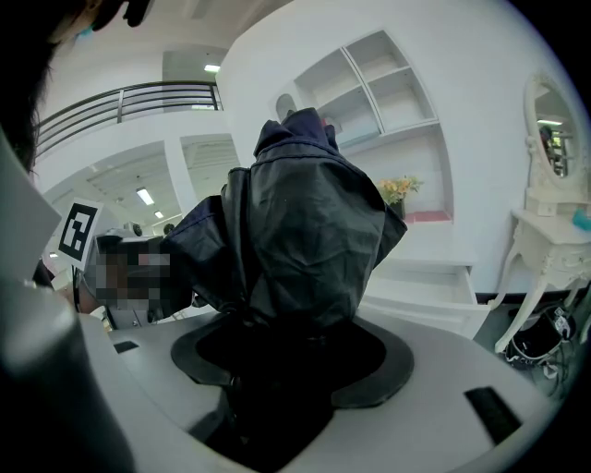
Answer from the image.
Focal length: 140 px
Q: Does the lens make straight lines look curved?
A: Yes, strong fisheye distortion
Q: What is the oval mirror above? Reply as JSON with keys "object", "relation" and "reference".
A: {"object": "oval mirror", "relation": "above", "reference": "dressing table"}
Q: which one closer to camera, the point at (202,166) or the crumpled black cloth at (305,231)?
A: crumpled black cloth at (305,231)
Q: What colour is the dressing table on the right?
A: White or cream
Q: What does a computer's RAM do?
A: It temporarily holds the data and programs the computer is currently using.
